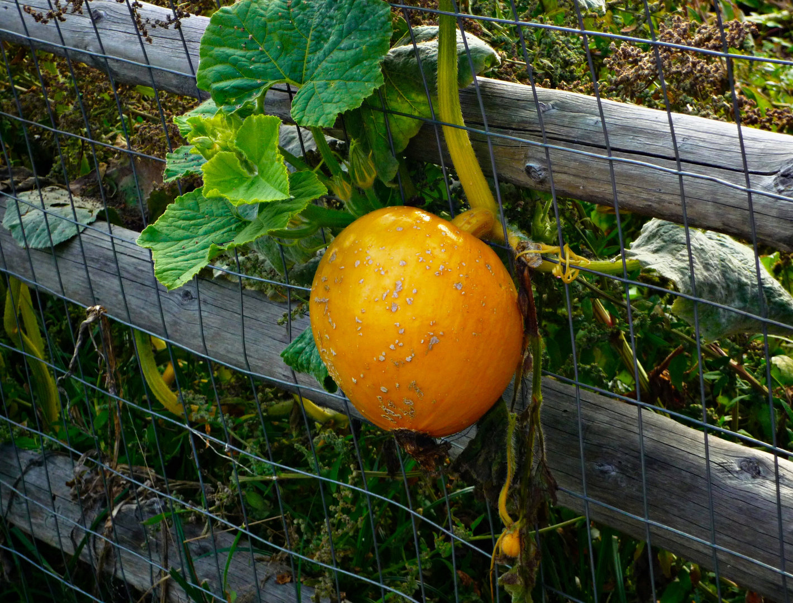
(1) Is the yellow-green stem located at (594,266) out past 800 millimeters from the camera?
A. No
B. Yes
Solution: B
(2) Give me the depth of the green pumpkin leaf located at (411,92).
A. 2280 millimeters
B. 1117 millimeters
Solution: B
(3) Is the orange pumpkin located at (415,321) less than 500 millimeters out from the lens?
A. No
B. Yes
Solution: A
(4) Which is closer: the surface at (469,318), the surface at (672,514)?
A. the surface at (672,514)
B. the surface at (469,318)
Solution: B
